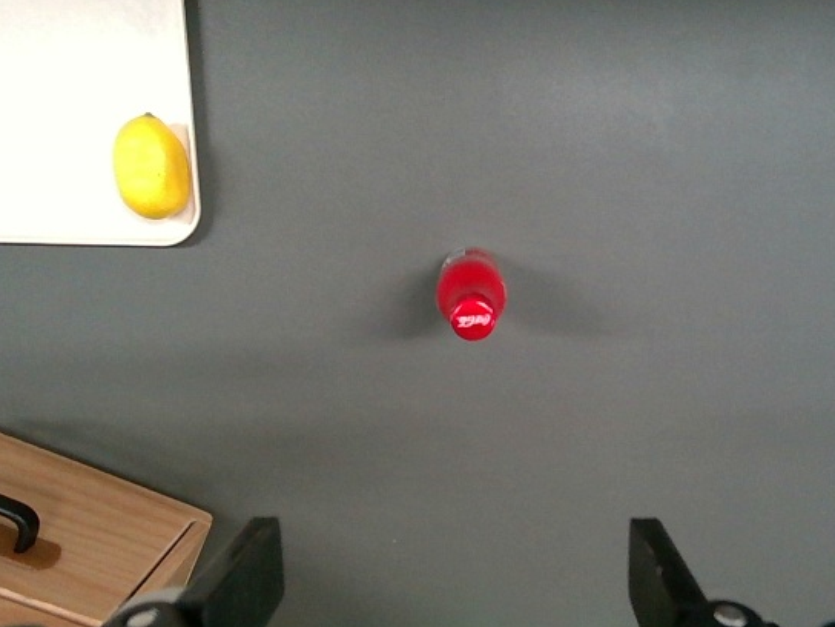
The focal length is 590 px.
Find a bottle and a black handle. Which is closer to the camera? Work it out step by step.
Bottle: at (470, 295), depth ≈ 37.5 cm
Black handle: at (9, 509), depth ≈ 43.5 cm
Comparison: 37.5 < 43.5
Closer to the camera: bottle
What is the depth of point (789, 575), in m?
0.659
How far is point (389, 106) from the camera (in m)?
0.514
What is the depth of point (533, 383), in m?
0.583
